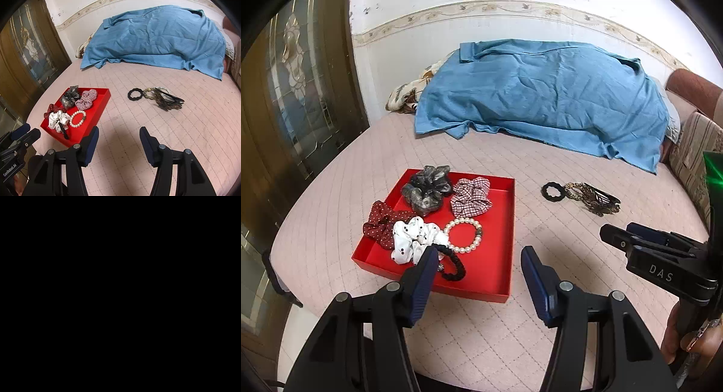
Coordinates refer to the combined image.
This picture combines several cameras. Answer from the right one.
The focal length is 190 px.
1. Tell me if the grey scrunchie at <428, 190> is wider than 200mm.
nope
